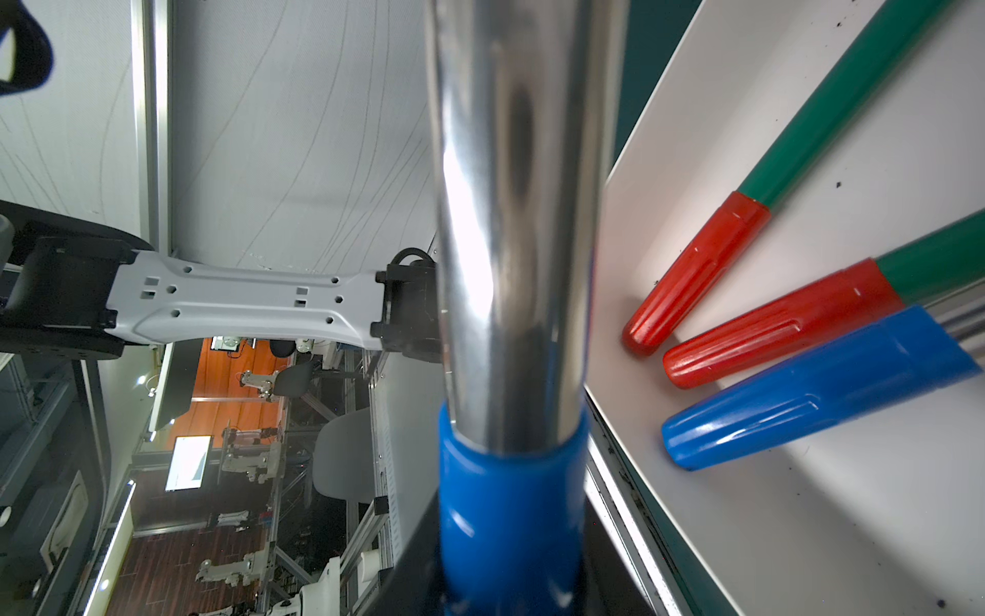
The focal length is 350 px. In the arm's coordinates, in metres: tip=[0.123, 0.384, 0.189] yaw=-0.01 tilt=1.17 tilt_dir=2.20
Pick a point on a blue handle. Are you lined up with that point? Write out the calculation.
Blue handle: pixel (898, 358)
Spot straight below the gripper: (747, 476)
Offset right in the image ≈ 0.070 m
Offset up in the image ≈ 0.041 m
Image right, in the arm's axes = (cos(yaw), sin(yaw)) = (cos(-0.01), sin(-0.01)) = (1.000, -0.010)
Image up, in the arm's axes = (-sin(yaw), cos(yaw)) = (0.010, 1.000)
Move = offset right × image right + offset up × image up = 0.070 × (1.000, -0.010) + 0.041 × (0.010, 1.000) = (0.070, 0.040) m
Goal = tip + move = (0.123, 0.384) + (0.070, 0.040) = (0.193, 0.424) m
Length of the move = √(0.070² + 0.040²) = 0.081 m
Lined up (within 0.02 m)? 0.081 ≥ 0.02, so no
